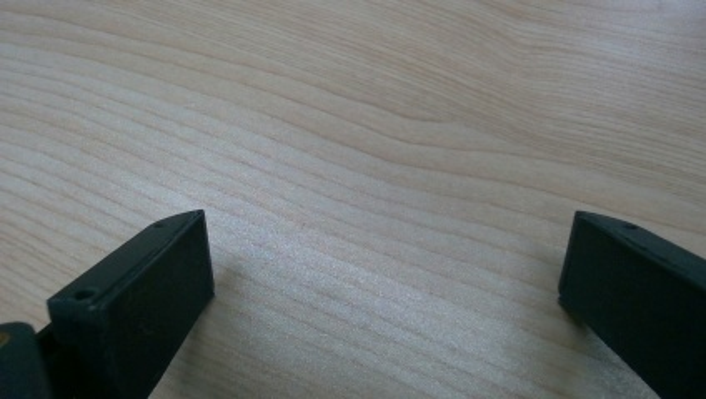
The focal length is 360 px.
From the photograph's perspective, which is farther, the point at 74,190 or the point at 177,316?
the point at 74,190

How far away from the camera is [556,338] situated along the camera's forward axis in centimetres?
8.9

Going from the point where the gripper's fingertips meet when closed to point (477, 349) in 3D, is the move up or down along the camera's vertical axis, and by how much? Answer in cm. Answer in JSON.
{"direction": "down", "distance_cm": 2.8}

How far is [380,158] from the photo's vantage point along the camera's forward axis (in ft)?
0.367

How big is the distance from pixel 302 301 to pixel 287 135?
0.174 feet

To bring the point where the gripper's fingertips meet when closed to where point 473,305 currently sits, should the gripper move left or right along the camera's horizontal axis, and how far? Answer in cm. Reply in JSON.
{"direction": "right", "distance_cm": 2.2}

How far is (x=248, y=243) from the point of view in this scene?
100 millimetres

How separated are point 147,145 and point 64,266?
0.042m

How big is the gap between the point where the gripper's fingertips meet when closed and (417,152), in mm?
26

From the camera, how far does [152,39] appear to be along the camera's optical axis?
0.137 m

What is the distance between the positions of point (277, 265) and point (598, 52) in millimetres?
135

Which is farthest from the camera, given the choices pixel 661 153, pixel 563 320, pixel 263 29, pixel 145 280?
pixel 263 29

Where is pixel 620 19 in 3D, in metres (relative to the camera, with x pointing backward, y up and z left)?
(-0.138, 0.070, -0.104)

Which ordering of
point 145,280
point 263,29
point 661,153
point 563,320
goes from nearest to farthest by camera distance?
1. point 145,280
2. point 563,320
3. point 661,153
4. point 263,29

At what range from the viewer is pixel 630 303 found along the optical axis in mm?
66

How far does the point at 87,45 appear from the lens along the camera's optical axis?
0.444 feet

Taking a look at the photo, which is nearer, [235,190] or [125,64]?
[235,190]

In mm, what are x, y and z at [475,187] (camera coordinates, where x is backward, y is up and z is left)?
(-107, 4, -37)

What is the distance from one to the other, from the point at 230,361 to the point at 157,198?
52mm

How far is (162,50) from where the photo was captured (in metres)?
0.134

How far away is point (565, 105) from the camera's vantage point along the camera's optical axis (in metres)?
0.120

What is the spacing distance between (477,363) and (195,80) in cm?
12.5

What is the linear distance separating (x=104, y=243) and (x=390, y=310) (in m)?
0.081

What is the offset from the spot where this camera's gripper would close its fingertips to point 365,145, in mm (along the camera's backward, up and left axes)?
(-2, 26, 5)

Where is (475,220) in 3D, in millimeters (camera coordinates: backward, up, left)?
(-103, -6, -35)

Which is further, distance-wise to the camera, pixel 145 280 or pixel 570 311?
pixel 570 311

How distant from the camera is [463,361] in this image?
0.284 feet
